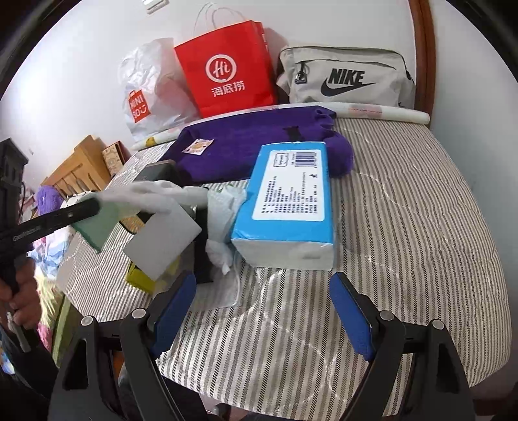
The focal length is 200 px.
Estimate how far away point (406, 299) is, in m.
0.151
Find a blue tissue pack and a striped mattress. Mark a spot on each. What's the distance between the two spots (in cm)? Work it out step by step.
Blue tissue pack: pixel (288, 201), depth ≈ 18.3 cm
Striped mattress: pixel (405, 210), depth ≈ 21.6 cm
Gap across the image ≈ 16.5 cm
Depth gap = 21.6 − 18.3 = 3.3 cm
Straight-line distance = √(gap across the image² + depth gap²) = √(16.5² + 3.3²) = 16.8 cm
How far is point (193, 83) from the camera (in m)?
0.443
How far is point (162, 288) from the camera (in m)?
0.218
